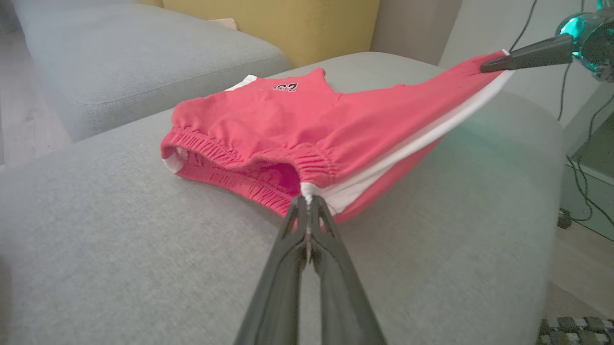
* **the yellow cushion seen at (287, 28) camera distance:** 0.712 m
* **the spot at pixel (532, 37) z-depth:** 0.754 m
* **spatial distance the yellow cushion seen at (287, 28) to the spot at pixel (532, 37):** 0.834 m
